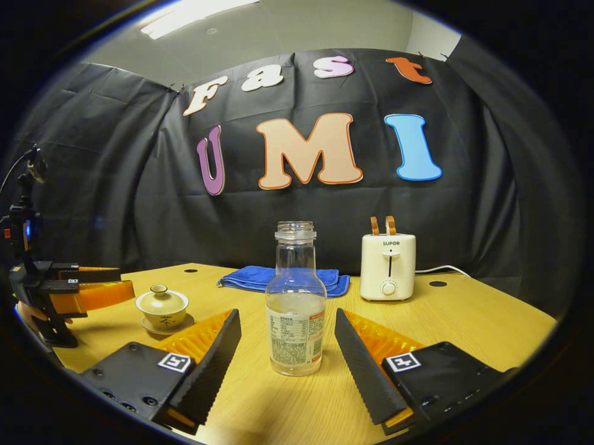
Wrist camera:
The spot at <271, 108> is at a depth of 73.1 centimetres.
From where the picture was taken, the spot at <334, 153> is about 64.0 centimetres away.
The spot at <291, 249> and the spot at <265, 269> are 54.5 centimetres apart.
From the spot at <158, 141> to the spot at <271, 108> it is 76.1 centimetres.
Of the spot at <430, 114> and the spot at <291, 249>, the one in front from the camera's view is the spot at <291, 249>.
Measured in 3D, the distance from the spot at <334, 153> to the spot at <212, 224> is 60.2 centimetres.
